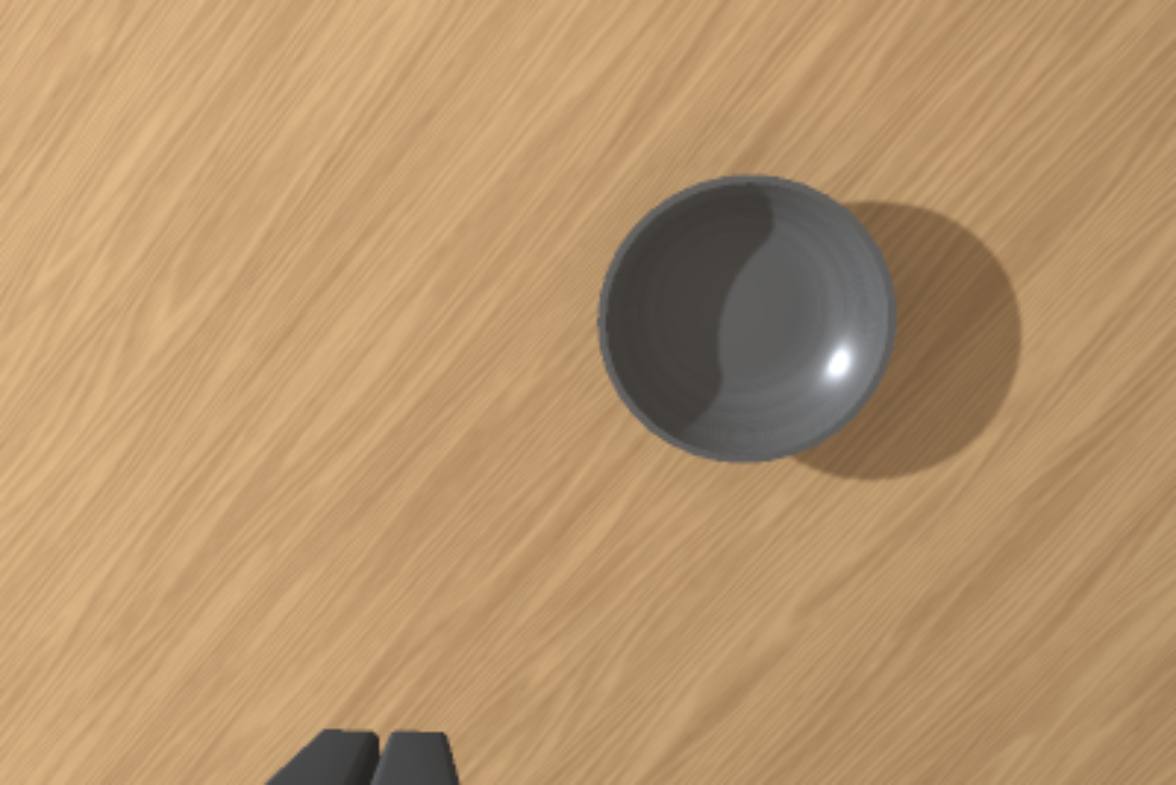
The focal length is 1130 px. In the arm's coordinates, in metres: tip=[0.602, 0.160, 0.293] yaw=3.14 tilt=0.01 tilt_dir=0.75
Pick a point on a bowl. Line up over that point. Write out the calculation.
Bowl: at (748, 318)
Going straight down, the gripper lands at: (564, 228)
Gap right in the image ≈ 0.069 m
Gap up in the image ≈ -0.033 m
Image right, in the arm's axes = (cos(yaw), sin(yaw)) = (cos(3.14), sin(3.14)) = (-1.000, 0.002)
Image up, in the arm's axes = (-sin(yaw), cos(yaw)) = (-0.002, -1.000)
Move = gap right * image right + gap up * image up = 0.069 * (-1.000, 0.002) + (-0.033) * (-0.002, -1.000) = (-0.069, 0.033) m
Goal = tip + move = (0.602, 0.160) + (-0.069, 0.033) = (0.533, 0.193) m
Distance to move = sqrt((-0.069)^2 + 0.033^2) = 0.076 m
Lined up already (within 0.02 m)? 0.076 >= 0.02, so no
